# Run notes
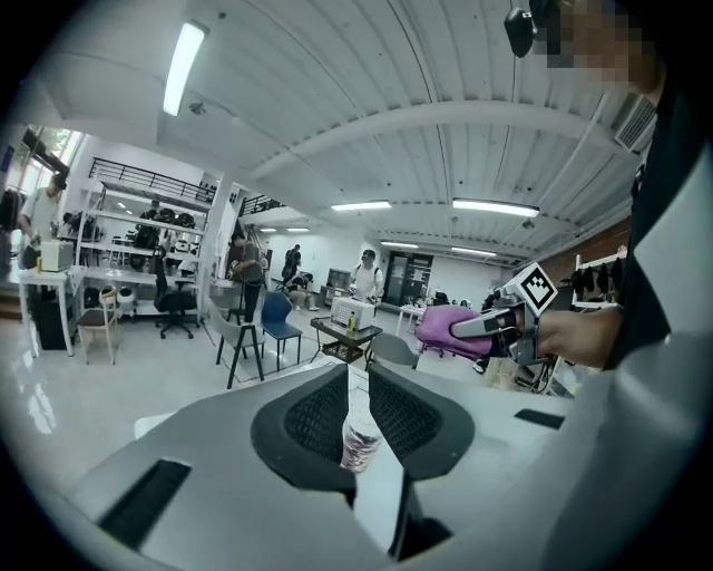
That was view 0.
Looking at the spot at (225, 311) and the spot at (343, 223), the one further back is the spot at (343, 223).
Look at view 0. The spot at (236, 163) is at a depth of 2.56 m.
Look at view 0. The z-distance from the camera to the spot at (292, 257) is 4.87 m.
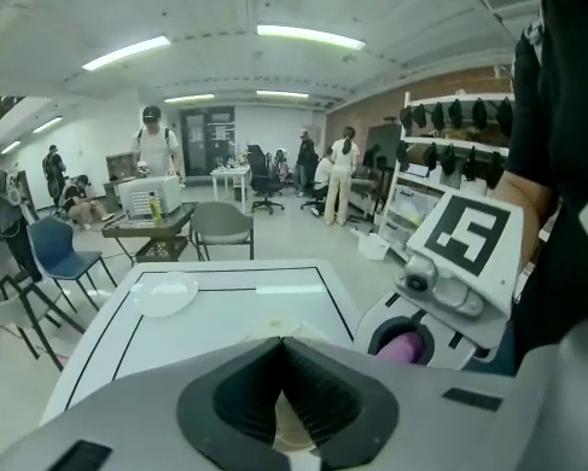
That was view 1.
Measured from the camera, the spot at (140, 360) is 0.21 m away.
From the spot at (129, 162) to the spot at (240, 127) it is 3.35 m.
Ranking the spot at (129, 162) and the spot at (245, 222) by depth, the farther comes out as the spot at (129, 162).
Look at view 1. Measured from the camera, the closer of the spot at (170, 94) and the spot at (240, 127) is the spot at (170, 94).
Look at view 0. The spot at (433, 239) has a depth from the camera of 5.17 m.
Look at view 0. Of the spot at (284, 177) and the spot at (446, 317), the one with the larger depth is the spot at (284, 177).
